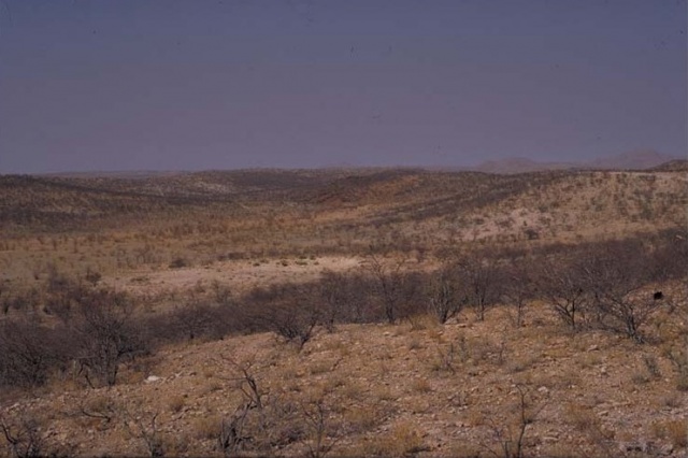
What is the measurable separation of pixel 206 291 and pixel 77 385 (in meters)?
11.3

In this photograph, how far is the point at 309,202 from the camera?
6266cm

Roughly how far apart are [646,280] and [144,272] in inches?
713

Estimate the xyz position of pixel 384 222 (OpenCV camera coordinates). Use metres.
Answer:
(2.45, -0.42, 40.34)

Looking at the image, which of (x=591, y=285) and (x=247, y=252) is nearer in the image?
(x=591, y=285)

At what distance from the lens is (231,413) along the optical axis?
304 inches

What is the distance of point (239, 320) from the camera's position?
1414 cm

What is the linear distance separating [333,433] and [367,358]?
286cm

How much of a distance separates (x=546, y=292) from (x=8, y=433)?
9078mm

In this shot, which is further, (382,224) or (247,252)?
(382,224)

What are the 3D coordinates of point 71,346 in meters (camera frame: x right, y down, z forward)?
(-5.08, 2.19, 12.38)

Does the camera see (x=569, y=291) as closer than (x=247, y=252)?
Yes

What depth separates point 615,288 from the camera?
10352 mm

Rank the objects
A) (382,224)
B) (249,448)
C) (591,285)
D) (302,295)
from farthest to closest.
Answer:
(382,224) > (302,295) > (591,285) > (249,448)

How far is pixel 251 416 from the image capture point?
756 cm

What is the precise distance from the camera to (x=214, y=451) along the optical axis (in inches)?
259

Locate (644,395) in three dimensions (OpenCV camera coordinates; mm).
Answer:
(3285, 1816, 7262)

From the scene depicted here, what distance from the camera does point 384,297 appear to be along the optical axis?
14703 mm

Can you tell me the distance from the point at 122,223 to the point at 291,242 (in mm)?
18858

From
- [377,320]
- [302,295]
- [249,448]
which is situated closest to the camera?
[249,448]

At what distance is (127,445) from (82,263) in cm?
2266

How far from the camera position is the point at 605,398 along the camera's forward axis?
23.9 feet

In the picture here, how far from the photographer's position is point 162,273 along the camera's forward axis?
24891 mm
